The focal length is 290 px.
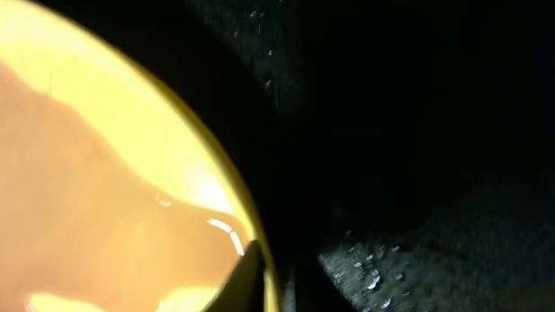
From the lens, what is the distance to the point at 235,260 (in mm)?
100

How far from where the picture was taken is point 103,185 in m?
0.100

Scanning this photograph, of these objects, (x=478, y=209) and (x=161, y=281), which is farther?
(x=161, y=281)

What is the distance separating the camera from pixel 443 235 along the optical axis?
3.43 inches

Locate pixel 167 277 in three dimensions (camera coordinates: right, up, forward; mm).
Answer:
(-41, -45, 107)

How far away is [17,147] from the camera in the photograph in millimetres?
102

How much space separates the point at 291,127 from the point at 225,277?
59 mm

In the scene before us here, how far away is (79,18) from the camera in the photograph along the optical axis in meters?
0.084

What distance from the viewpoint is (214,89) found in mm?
81

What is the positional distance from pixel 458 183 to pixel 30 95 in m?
0.137

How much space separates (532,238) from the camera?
8.2 centimetres

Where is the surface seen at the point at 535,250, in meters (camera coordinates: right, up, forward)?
(0.072, -0.026, 0.083)

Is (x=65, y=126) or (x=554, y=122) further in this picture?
(x=65, y=126)

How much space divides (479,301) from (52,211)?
0.152 metres

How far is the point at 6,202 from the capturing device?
0.111 metres

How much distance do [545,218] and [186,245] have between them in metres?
0.107

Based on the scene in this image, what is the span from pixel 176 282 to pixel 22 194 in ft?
0.223

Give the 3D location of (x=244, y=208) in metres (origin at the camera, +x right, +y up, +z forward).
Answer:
(-0.011, -0.016, 0.092)

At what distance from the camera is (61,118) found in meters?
0.095

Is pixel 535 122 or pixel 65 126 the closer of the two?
pixel 535 122
